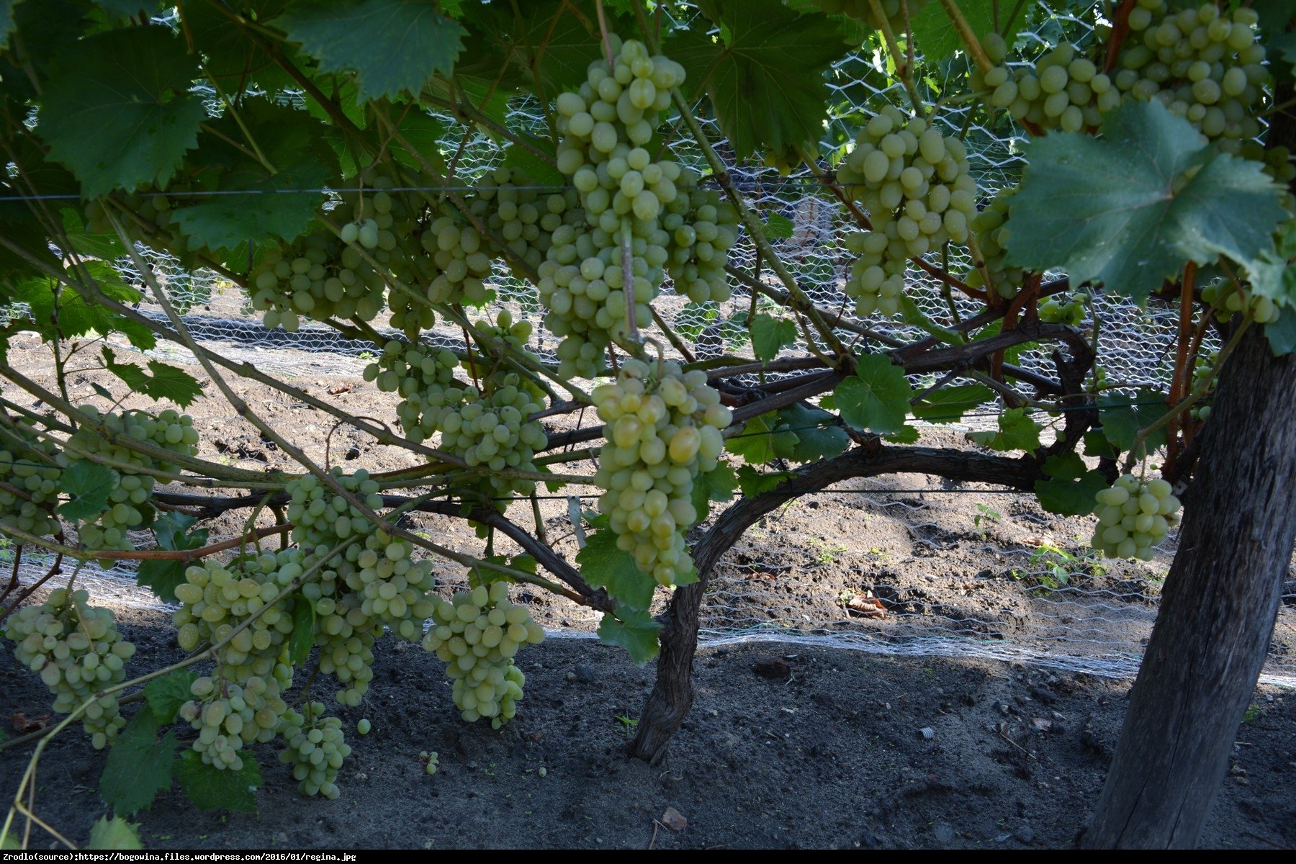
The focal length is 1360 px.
lens-to-spot at pixel (3, 472) distance ... 1.62 m
the grape leaf at (1140, 204) vs the large grape leaf at (122, 109) closest ... The grape leaf
the green grape bunch at (657, 460) distance from viewpoint ... 1.06 m
